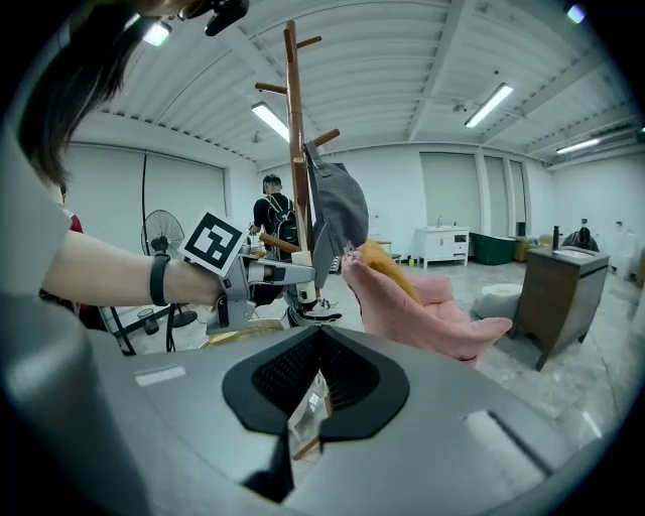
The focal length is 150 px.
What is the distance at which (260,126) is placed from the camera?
211.9 cm

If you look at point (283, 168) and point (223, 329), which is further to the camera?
point (283, 168)

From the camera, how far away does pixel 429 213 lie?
2835mm

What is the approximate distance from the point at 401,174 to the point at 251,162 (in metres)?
3.60

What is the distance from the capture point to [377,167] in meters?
2.94

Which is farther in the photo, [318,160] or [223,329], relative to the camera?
[318,160]

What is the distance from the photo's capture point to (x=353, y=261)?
45.1 centimetres

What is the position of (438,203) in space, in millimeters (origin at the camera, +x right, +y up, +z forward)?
(2499, 1034, 2747)

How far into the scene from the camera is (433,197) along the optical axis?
2755 mm

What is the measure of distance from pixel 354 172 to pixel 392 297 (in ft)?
10.84

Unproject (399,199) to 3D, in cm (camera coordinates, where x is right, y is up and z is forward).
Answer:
(160.5, 109.2, 291.5)

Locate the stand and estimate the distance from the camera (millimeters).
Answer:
[293,121], 264 millimeters

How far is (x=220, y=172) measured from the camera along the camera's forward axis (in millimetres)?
2777

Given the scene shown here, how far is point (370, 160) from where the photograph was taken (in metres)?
2.96

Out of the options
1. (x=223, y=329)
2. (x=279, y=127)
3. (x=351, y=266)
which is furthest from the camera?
(x=279, y=127)

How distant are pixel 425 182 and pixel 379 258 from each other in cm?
338.7

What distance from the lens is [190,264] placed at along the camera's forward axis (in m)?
0.15
